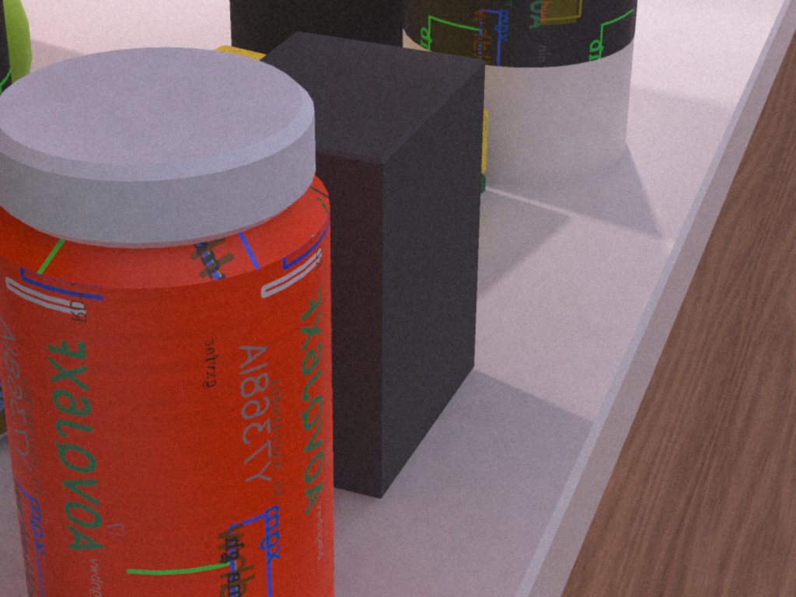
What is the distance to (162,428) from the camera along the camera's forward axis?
0.933 ft

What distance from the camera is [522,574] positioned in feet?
1.184

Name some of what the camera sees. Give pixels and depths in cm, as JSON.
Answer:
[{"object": "jar", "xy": [166, 328], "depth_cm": 27.5}]

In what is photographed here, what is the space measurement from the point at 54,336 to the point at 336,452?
115 millimetres

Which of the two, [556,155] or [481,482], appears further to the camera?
[556,155]

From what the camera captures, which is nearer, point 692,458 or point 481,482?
point 481,482

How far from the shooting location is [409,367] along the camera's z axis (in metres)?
0.384

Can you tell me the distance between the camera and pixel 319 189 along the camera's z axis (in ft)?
0.985

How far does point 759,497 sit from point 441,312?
1.428 m

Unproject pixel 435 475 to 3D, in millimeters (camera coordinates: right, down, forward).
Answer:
(9, 42, 393)

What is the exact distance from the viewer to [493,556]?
366 mm

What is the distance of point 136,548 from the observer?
29.7cm

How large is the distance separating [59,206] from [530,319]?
0.692ft

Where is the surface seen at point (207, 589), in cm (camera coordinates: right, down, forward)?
(-3.5, 5.3, 30.3)

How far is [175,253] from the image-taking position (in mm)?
273

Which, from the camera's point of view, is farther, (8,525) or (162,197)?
(8,525)

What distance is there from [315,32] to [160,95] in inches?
11.57

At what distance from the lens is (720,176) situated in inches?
22.33
